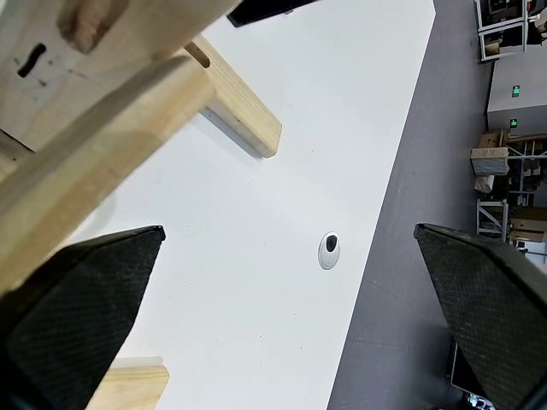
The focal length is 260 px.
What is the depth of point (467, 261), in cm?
7.0
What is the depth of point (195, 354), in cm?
24.3
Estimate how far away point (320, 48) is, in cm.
34.4
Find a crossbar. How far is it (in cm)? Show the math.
Pixel: (95, 154)
Edge pixels: (56, 135), (111, 191)
Size in pixels = sqrt((111 - 56)^2 + (191 - 135)^2) = 78 px
True size ≈ 1.9 cm
Distance from the camera = focal length * true size / size in pixels = 260 * 1.9 / 78 = 6.3 cm
